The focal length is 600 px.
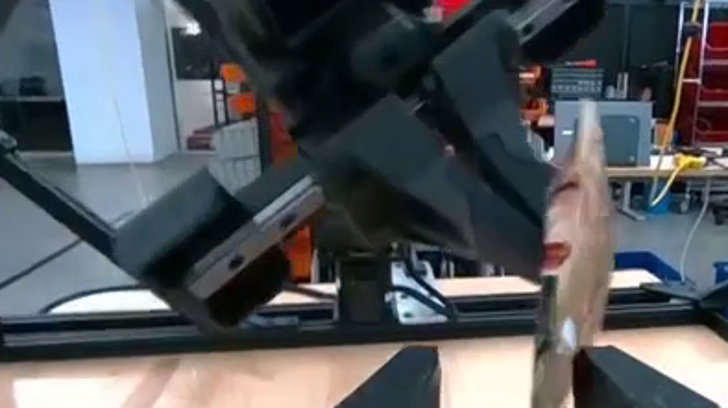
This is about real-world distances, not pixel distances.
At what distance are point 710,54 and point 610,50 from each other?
26.67 inches

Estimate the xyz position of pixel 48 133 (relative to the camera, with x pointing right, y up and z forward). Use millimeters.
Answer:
(-2421, 527, 5104)

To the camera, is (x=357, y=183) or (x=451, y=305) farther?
(x=451, y=305)

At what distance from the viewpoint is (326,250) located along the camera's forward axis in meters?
0.586

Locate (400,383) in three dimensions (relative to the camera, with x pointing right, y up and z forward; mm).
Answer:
(5, -25, 81)

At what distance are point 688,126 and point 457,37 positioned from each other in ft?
13.019

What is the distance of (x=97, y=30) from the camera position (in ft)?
15.829

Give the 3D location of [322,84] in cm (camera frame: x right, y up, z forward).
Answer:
(-1.2, 3.6, 18.8)

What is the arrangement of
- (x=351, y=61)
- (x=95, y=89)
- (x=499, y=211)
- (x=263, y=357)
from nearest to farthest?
(x=499, y=211) → (x=351, y=61) → (x=263, y=357) → (x=95, y=89)

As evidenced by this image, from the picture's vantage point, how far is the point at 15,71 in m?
5.039

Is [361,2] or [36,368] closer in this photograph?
[361,2]

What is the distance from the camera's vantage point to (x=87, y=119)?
4930 mm

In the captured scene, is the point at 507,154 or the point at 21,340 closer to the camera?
the point at 507,154

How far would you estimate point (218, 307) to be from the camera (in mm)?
195

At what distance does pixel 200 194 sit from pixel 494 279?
1.922ft

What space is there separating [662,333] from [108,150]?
494.8cm

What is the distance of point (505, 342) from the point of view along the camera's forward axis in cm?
56.2

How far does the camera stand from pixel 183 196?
17.7 centimetres

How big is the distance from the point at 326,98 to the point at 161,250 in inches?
2.53

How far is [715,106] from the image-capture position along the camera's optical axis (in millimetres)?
3568

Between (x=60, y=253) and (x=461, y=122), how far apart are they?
345.4cm

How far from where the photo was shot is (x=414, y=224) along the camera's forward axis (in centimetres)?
18.1

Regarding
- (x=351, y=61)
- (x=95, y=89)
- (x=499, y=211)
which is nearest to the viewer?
(x=499, y=211)
